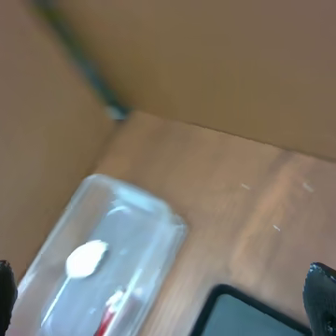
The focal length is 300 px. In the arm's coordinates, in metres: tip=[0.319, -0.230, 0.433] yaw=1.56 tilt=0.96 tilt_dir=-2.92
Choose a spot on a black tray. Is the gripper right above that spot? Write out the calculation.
Black tray: at (246, 318)
Where the gripper would land: (250, 319)
Gap right in the picture ≈ -0.005 m
Gap up in the picture ≈ 0.001 m
Picture right, in the arm's axes = (cos(yaw), sin(yaw)) = (cos(1.56), sin(1.56)) = (0.011, 1.000)
Picture up, in the arm's axes = (-sin(yaw), cos(yaw)) = (-1.000, 0.011)
Move = gap right * picture right + gap up * picture up = -0.005 * (0.011, 1.000) + 0.001 * (-1.000, 0.011) = (-0.001, -0.005) m
Goal = tip + move = (0.319, -0.230) + (-0.001, -0.005) = (0.318, -0.235) m
Distance to move = sqrt((-0.001)^2 + (-0.005)^2) = 0.005 m
Lined up (within 0.02 m)? 0.005 < 0.02, so yes
